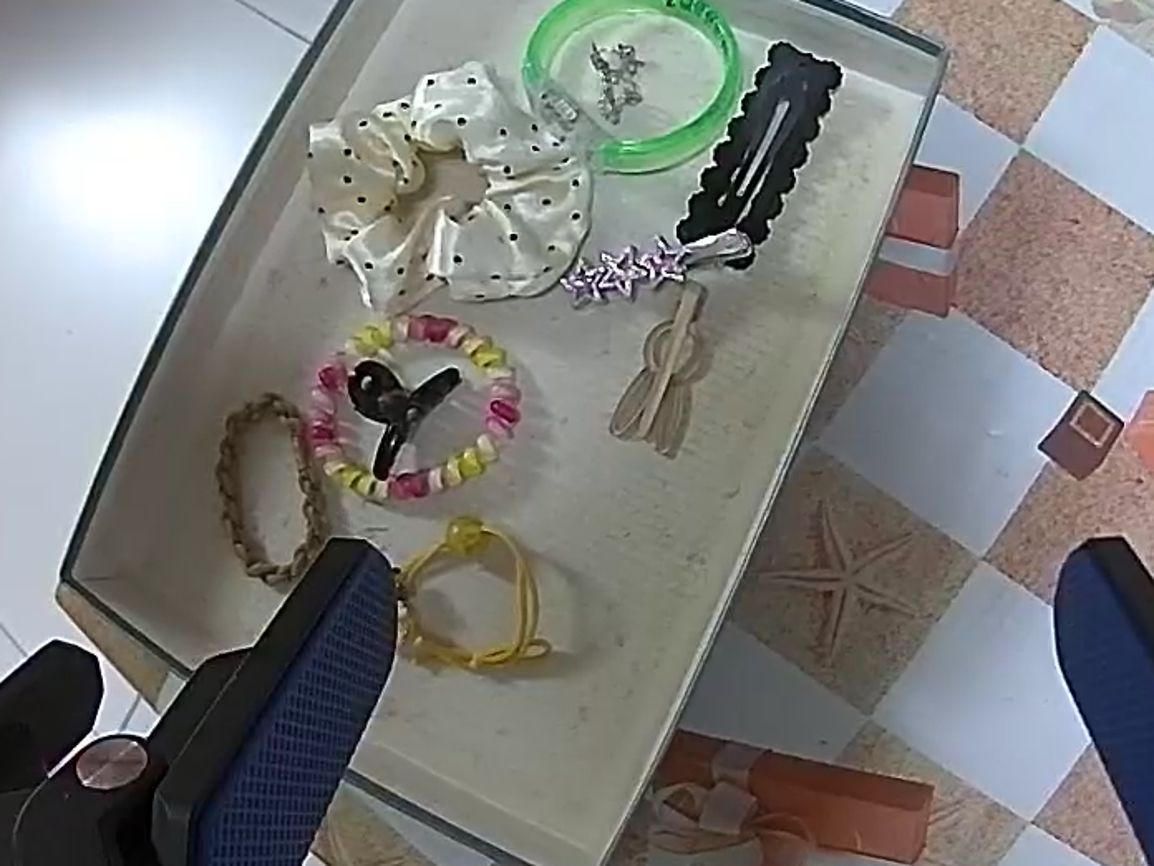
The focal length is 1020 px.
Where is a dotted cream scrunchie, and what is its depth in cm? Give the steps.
Pixel: (504, 244)
Edges: (325, 235), (576, 154)
Size in the image = √((576 − 325)² + (235 − 154)²) = 264 px
True size ≈ 8.9 cm
Depth = focal length × true size ÷ size in the image = 1020 × 8.9 ÷ 264 = 34.4 cm
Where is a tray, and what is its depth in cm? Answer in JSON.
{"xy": [533, 762], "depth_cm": 30.1}
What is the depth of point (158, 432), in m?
0.322
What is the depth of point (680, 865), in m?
0.292
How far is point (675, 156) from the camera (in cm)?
34.4
